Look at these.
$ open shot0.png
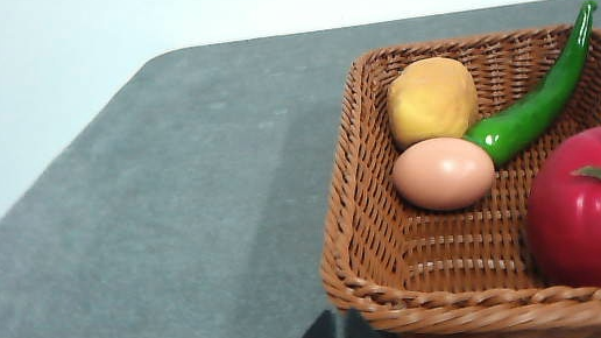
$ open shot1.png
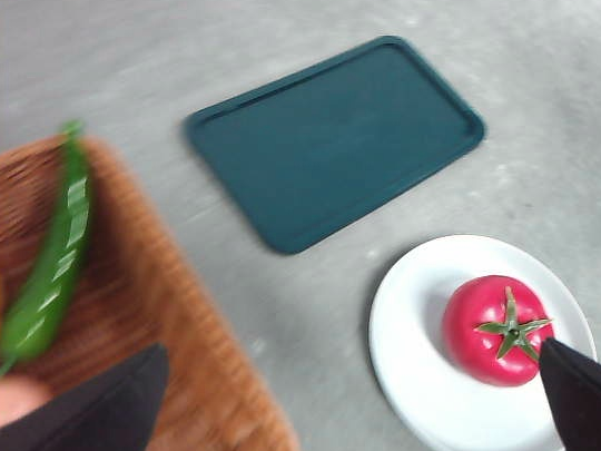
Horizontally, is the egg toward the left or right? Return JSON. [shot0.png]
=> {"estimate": "right"}
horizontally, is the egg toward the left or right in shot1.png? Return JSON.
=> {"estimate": "left"}
